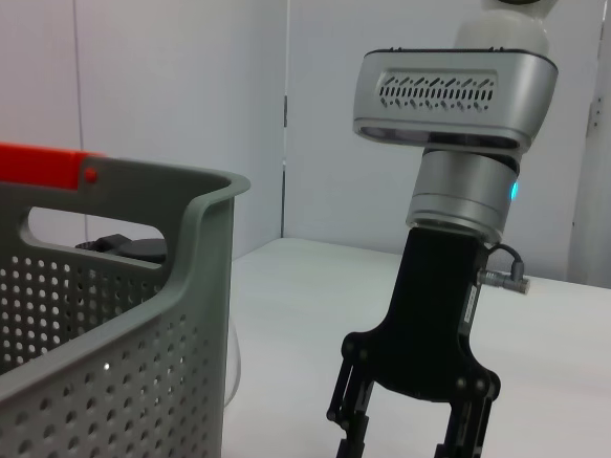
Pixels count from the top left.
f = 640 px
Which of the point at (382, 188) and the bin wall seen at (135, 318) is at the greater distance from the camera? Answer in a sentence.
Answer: When the point at (382, 188) and the bin wall seen at (135, 318) are compared by camera distance, the farther is the point at (382, 188).
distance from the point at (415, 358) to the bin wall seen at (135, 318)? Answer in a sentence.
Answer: The 3D distance between the point at (415, 358) and the bin wall seen at (135, 318) comes to 14.5 centimetres.
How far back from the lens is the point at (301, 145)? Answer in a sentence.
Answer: The camera is separated from the point at (301, 145) by 90.1 centimetres.
